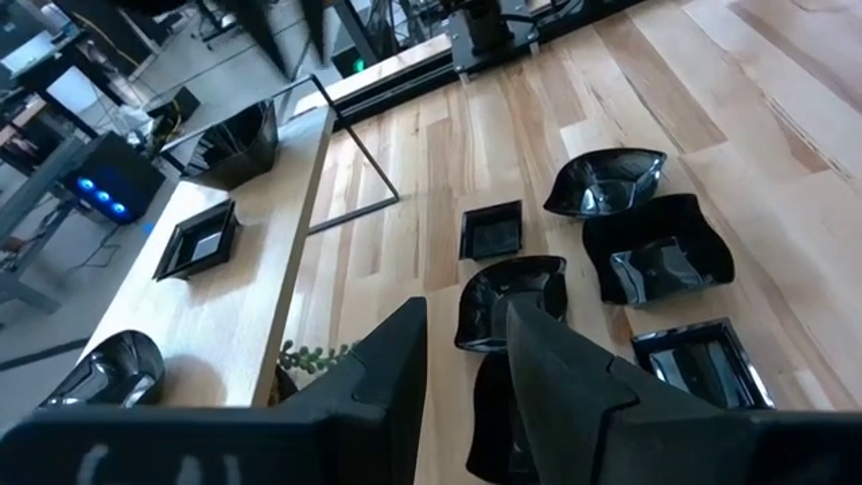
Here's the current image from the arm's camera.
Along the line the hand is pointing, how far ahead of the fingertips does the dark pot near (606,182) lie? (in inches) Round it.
About 12 in along the axis.
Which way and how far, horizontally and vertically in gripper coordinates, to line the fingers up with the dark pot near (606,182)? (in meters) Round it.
The gripper should go 0.15 m right and 0.03 m down.
